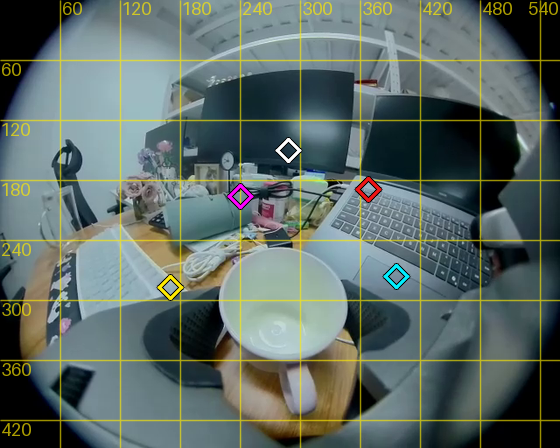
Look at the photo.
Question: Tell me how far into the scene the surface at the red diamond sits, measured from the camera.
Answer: about 23 centimetres

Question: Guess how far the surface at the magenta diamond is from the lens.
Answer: about 31 centimetres

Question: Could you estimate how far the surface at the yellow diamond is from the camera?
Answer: about 12 centimetres

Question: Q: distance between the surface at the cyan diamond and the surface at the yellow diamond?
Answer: about 28 centimetres

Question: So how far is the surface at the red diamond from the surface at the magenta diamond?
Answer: about 28 centimetres

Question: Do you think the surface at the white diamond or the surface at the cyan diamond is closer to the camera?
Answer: the surface at the cyan diamond

